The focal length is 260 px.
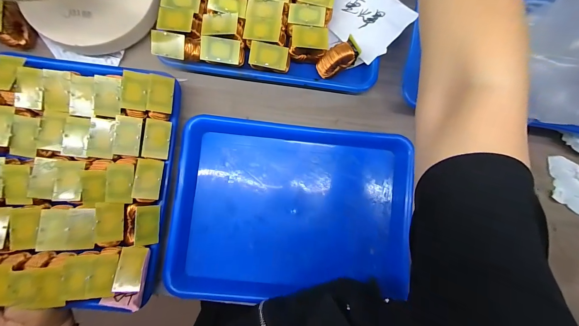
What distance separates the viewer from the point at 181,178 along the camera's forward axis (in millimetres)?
362

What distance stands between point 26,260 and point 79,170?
13.3 cm

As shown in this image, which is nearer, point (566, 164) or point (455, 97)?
point (455, 97)

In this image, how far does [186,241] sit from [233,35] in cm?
29.6

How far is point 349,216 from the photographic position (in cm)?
39.0

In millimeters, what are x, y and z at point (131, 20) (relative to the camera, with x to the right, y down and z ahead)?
(-231, -207, 376)

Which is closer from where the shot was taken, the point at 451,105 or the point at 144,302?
the point at 451,105

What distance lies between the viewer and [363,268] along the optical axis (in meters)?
0.377

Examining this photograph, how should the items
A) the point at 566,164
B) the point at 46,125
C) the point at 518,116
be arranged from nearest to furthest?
the point at 518,116
the point at 46,125
the point at 566,164

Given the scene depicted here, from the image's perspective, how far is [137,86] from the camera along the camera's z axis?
13.21 inches

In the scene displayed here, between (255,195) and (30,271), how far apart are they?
0.939 ft

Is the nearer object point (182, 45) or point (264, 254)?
point (182, 45)

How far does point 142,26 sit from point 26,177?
0.835 ft

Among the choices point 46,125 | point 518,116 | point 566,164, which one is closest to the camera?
point 518,116

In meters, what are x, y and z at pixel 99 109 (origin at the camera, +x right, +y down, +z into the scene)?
(-0.244, -0.069, 0.332)

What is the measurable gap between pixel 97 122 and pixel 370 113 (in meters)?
0.373

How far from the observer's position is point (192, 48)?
351 millimetres

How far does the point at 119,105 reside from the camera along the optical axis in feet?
1.106

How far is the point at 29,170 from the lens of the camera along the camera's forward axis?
1.031 feet

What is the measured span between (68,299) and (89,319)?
56.7cm

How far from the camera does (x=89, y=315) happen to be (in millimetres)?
722

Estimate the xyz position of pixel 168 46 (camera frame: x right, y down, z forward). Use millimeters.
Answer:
(-158, -153, 338)

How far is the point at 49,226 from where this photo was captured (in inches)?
12.46
